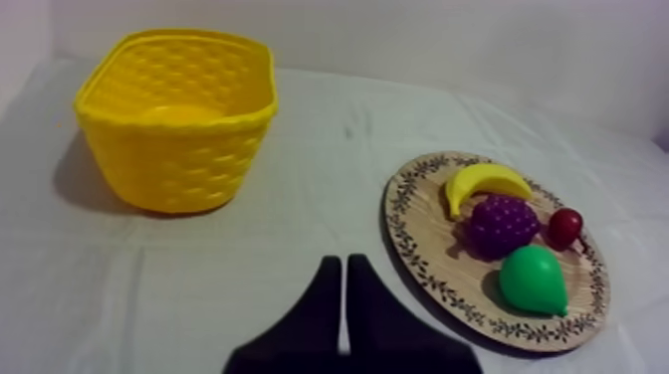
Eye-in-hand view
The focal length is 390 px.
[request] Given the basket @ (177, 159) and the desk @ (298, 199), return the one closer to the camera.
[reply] the basket
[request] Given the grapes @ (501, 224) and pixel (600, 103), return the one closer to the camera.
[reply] the grapes @ (501, 224)
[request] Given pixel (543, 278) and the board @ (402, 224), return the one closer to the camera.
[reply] pixel (543, 278)
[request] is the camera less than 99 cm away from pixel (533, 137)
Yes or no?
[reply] yes
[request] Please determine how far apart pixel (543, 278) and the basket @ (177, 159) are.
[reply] 13.9 in
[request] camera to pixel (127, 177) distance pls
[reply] 12.3 in
